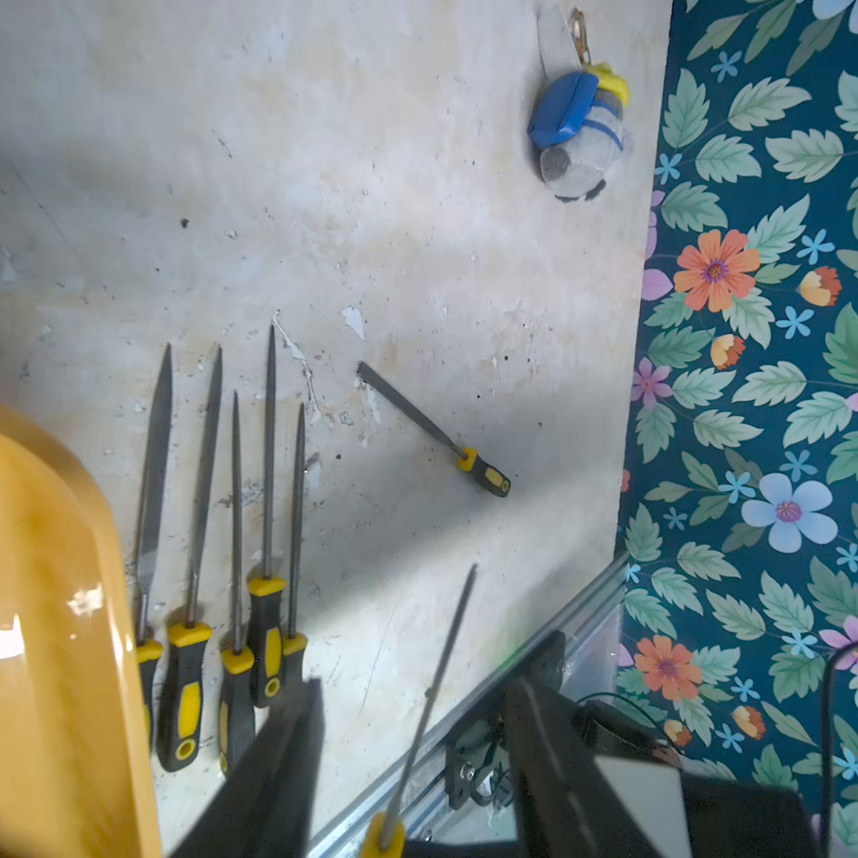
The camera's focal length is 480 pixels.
<question>How deep is the thin dark blade @ x=371, y=377 relative to the fingertips, in the gripper's pointing direction? No need to be exact.</question>
<answer>Approximately 8 inches.</answer>
<question>Is the thin dark blade @ x=371, y=377 to the gripper's left or to its right?</question>
<answer>Hmm, left.</answer>
